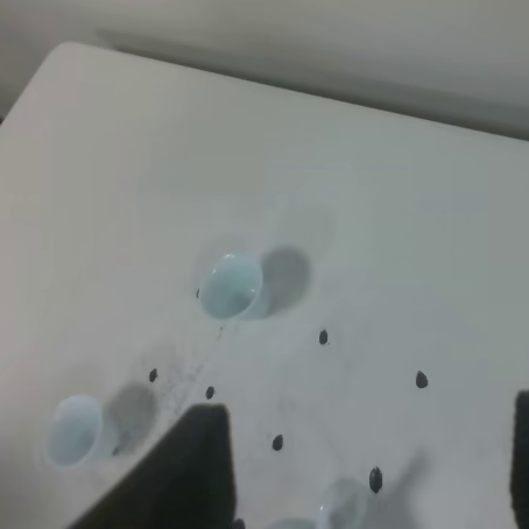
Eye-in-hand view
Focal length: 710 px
The distance from the camera to the teapot located at column 337, row 507 comes out to 47 cm.
